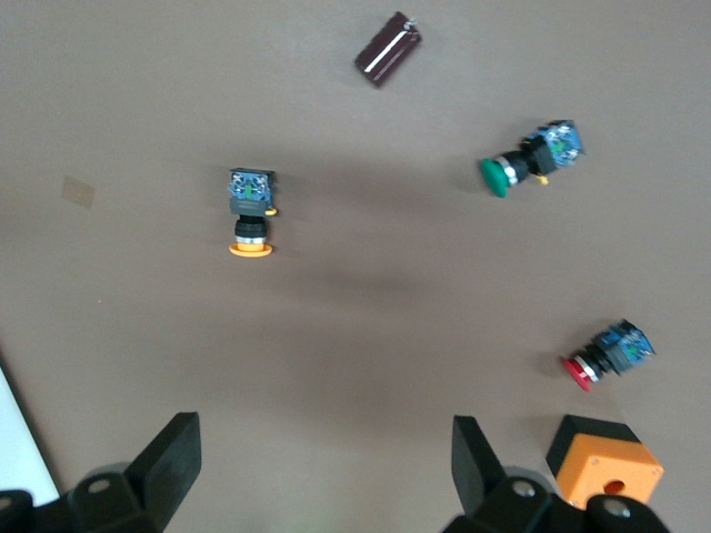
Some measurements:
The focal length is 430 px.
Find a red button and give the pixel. (606, 355)
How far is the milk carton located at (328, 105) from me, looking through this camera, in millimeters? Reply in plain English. I don't see any milk carton in this image.
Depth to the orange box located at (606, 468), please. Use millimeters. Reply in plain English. The orange box located at (606, 468) has a depth from the camera of 428mm.
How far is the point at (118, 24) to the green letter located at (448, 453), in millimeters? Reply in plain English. I don't see a green letter.
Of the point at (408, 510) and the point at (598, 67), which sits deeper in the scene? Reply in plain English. Between the point at (408, 510) and the point at (598, 67), the object deeper in the scene is the point at (408, 510).
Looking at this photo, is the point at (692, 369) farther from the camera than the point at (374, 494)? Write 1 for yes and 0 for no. 0
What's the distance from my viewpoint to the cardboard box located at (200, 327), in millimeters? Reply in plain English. I can't answer that: there isn't a cardboard box in the photo.
